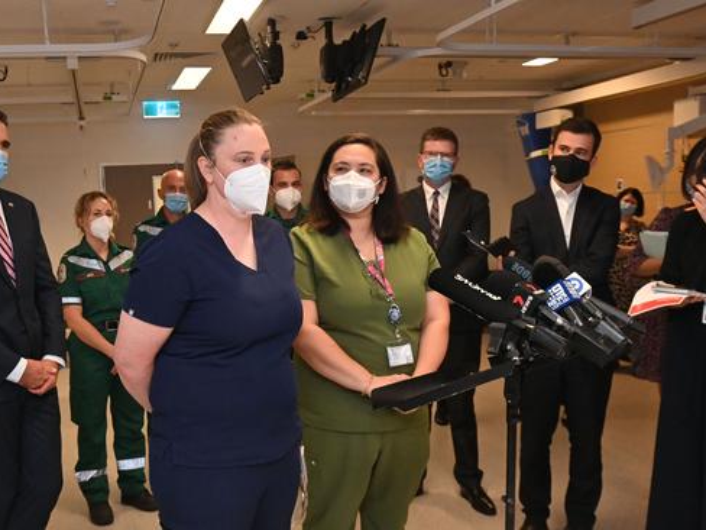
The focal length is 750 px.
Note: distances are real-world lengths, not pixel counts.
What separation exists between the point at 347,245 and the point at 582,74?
729 cm

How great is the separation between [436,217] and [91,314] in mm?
1748

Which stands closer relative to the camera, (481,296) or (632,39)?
(481,296)

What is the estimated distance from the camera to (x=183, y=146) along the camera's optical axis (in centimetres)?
917

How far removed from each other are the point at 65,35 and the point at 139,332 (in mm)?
4725

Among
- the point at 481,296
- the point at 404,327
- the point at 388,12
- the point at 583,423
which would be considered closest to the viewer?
the point at 481,296

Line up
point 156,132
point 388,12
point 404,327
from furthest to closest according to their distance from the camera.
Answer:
1. point 156,132
2. point 388,12
3. point 404,327

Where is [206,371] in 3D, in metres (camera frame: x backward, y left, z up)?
(-1.70, 0.34, -0.24)

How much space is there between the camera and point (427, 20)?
5.77 metres

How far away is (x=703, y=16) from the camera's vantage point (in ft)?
19.0

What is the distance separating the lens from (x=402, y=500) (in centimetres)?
225

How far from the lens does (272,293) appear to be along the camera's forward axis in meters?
1.77

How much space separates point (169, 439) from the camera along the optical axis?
1710 mm

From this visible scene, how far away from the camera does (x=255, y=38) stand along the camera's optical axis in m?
5.85

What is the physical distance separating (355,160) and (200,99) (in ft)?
23.9

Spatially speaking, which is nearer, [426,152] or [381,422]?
[381,422]

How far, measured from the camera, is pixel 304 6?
198 inches

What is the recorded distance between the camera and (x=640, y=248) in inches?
163

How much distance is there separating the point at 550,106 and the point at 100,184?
17.6ft

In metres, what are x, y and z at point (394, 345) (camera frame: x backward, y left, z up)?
(-2.21, -0.12, -0.24)

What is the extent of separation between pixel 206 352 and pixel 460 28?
315 centimetres

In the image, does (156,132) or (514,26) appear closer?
(514,26)

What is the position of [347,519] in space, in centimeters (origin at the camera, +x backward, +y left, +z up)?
(-216, 2, -73)
